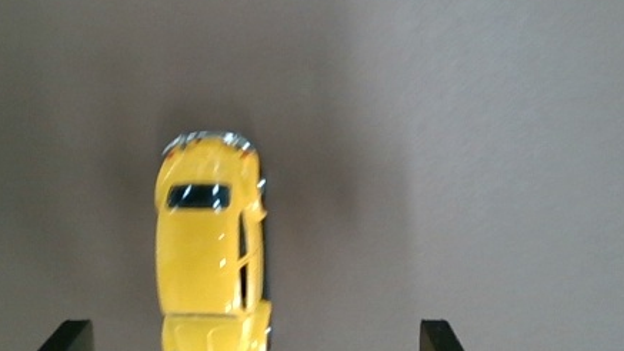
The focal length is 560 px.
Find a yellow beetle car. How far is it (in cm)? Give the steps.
Position in the image: (213, 301)
Opposite edges: (155, 257), (264, 251)
Span in pixels = sqrt((264 - 155)**2 + (257 - 251)**2) = 109 px
Real span ~ 4.5 cm
Distance = focal length * real span / span in pixels = 560 * 4.5 / 109 = 23.1 cm
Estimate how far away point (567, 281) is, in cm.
23.6
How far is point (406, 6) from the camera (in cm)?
23.3
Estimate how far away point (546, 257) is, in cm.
23.6
